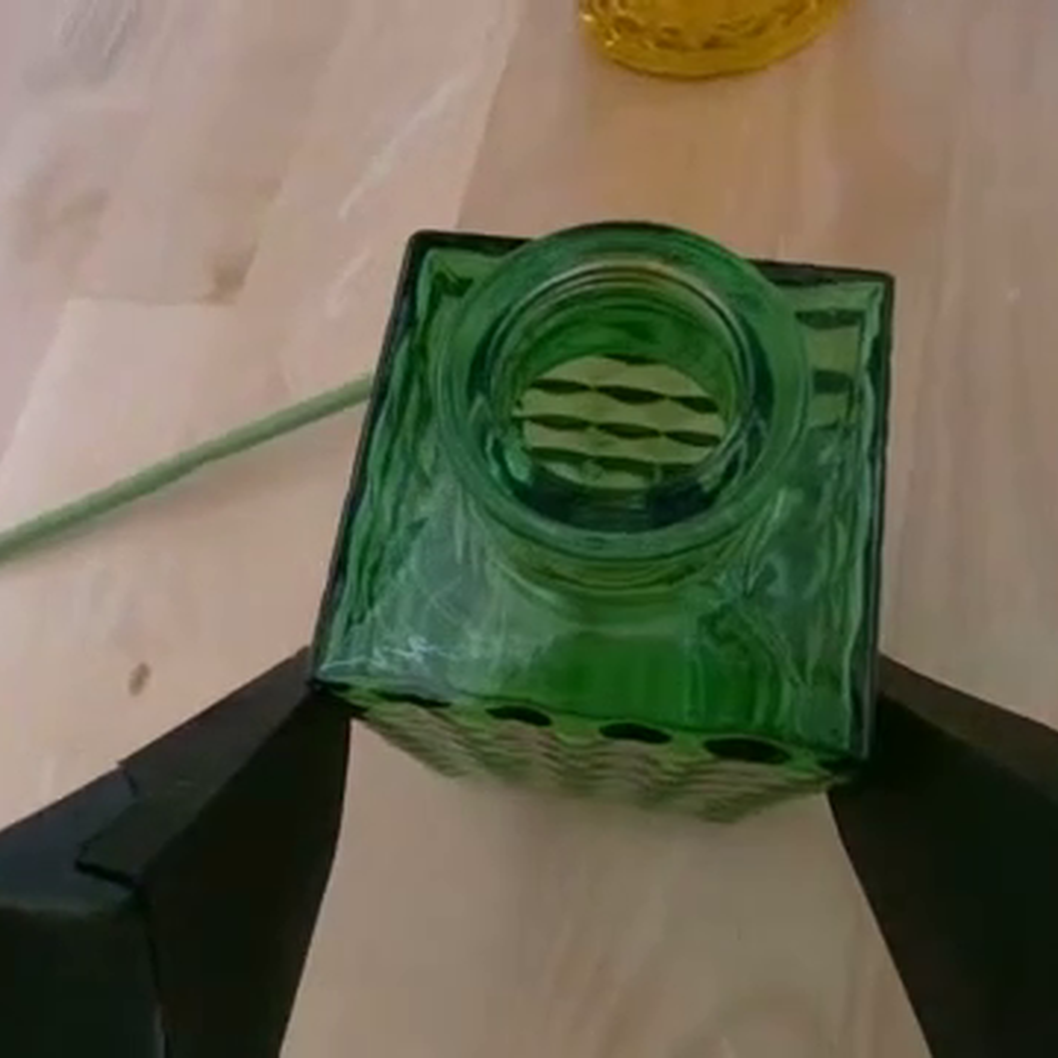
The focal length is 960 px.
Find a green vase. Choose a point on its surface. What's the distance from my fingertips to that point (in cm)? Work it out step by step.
Where the fingertips would meet: pixel (580, 704), depth ≈ 11.0 cm
Green vase: pixel (598, 627), depth ≈ 8.2 cm
Forward = object depth - fingertip depth = 8.2 - 11.0 = -2.8 cm
Right of the fingertips ≈ -0.1 cm
Down from the fingertips ≈ -1.1 cm
Distance = sqrt(forward^2 + right^2 + down^2) = sqrt((-2.8)^2 + (-0.1)^2 + (-1.1)^2) = 3.0 cm
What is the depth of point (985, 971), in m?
0.075
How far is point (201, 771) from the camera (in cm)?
7.4
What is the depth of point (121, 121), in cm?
24.4
